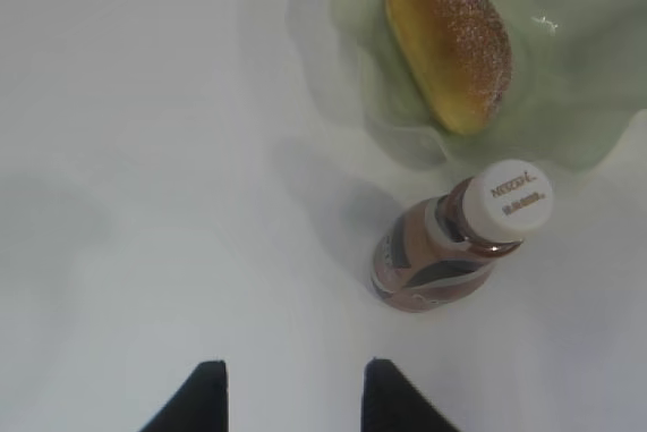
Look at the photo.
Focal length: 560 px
State the lateral offset of the bottle with respect to the gripper tips. Reply in plain English. With respect to the gripper tips, the lateral displacement of the bottle is 7.1 cm to the right.
Robot self-check: advance 27 cm in gripper direction; still short of the bottle? nope
